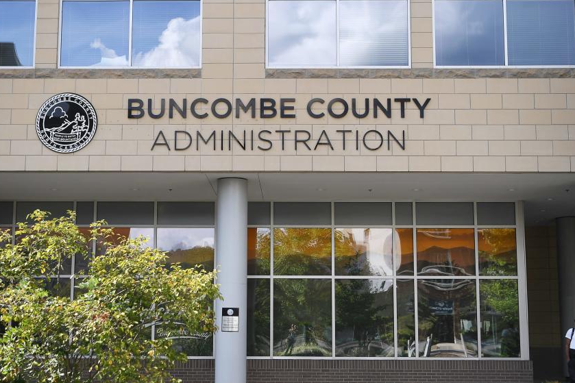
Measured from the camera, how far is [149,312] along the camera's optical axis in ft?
28.9

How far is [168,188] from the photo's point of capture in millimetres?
16990

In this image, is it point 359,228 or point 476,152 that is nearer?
point 476,152

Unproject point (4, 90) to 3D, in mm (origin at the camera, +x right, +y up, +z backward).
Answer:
(-5972, 2139, -15132)

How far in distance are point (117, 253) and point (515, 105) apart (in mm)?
9733

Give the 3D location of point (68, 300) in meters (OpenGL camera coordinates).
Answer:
(-2.60, -1.29, -8.45)

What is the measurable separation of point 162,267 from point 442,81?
871cm

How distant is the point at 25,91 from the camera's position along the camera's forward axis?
15.1m

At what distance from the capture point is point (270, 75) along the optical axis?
15404 millimetres

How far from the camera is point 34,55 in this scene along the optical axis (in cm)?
1539

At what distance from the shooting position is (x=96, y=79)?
15.3 m

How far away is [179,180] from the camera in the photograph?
52.5 ft

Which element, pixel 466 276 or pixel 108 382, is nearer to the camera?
pixel 108 382

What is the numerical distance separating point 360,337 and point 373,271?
1.67 metres

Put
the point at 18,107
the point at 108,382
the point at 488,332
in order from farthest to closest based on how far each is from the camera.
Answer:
1. the point at 488,332
2. the point at 18,107
3. the point at 108,382

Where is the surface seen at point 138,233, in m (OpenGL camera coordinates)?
(-3.79, -1.06, -18.17)

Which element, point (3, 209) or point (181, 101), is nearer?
point (181, 101)

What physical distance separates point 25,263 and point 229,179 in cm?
726

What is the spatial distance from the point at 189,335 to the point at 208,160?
175 inches

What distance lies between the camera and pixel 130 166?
15011 mm

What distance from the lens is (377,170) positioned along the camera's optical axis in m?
15.1

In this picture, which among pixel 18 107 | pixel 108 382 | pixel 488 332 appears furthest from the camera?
pixel 488 332

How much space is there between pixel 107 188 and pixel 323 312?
607 cm
